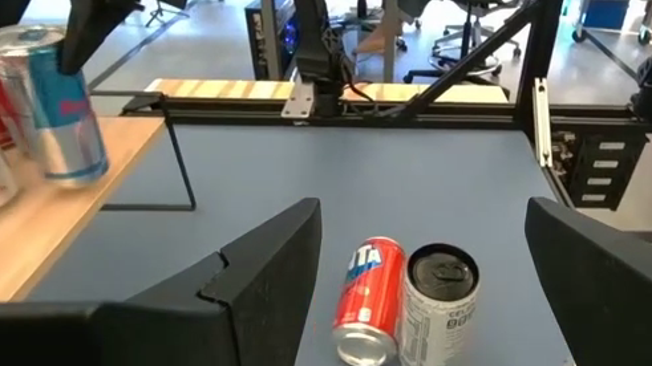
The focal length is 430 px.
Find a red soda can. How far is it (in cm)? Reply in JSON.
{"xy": [369, 303], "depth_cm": 38.9}
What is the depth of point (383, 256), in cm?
43.5
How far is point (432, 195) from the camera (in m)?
0.614
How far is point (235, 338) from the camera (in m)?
0.061
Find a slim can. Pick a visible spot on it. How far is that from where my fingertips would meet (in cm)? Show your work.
Where the fingertips would meet: at (423, 216), depth ~ 11.0 cm
Slim can: at (48, 93), depth ~ 33.0 cm
Forward = object depth - fingertip depth = 33.0 - 11.0 = 22.0 cm
Right of the fingertips ~ -27.0 cm
Down from the fingertips ~ -5.6 cm
Straight-line distance = sqrt(forward**2 + right**2 + down**2) = sqrt(22.0**2 + (-27.0)**2 + (-5.6)**2) = 35.3 cm
